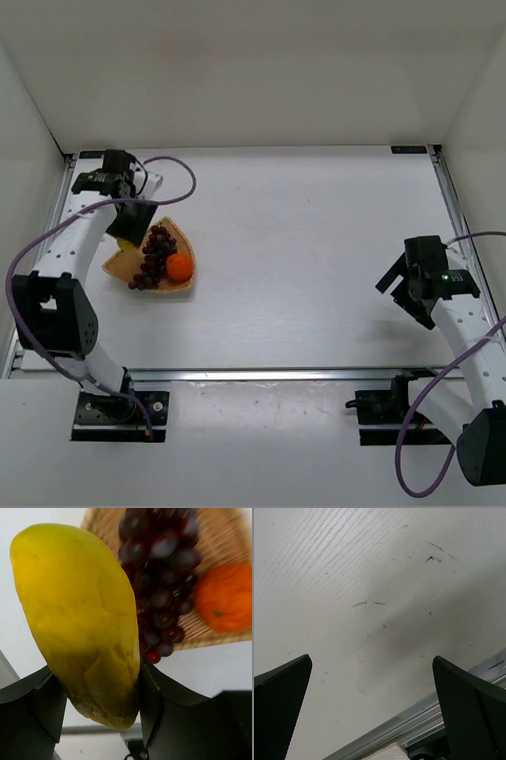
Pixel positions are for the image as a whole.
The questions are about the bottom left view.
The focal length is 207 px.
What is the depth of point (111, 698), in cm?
10.0
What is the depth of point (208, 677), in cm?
31.1
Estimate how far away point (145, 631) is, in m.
0.229
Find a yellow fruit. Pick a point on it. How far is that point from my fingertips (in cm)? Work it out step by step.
Where the fingertips would meet: pixel (102, 659), depth ≈ 14.9 cm
Yellow fruit: pixel (83, 623), depth ≈ 8.1 cm
Forward = object depth - fingertip depth = 8.1 - 14.9 = -6.8 cm
Right of the fingertips ≈ -0.5 cm
Down from the fingertips ≈ -2.2 cm
Straight-line distance = sqrt(forward^2 + right^2 + down^2) = sqrt((-6.8)^2 + (-0.5)^2 + (-2.2)^2) = 7.2 cm
